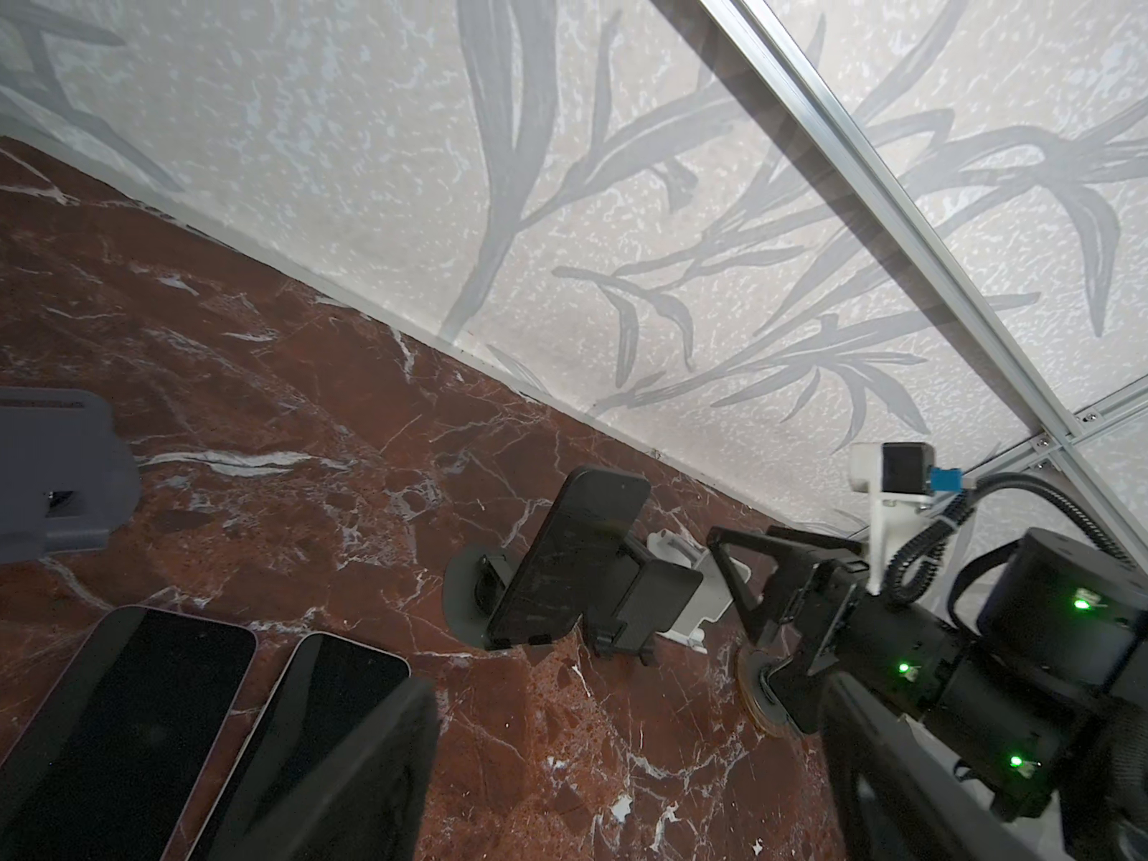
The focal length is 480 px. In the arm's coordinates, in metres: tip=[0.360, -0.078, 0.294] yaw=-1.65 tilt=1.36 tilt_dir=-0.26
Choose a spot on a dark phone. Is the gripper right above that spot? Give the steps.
Dark phone: pixel (90, 787)
Where the gripper would land: below the image
Offset right in the image: about -0.088 m
Offset up in the image: about 0.027 m
Image right, in the arm's axes = (cos(yaw), sin(yaw)) = (cos(-1.65), sin(-1.65)) = (-0.079, -0.997)
Image up, in the arm's axes = (-sin(yaw), cos(yaw)) = (0.997, -0.079)
Move = offset right * image right + offset up * image up = -0.088 * (-0.079, -0.997) + 0.027 * (0.997, -0.079) = (0.034, 0.086) m
Target = tip + move = (0.360, -0.078) + (0.034, 0.086) = (0.394, 0.008) m
Distance to move = sqrt(0.034^2 + 0.086^2) = 0.092 m
Lined up (within 0.02 m)? 0.092 >= 0.02, so no
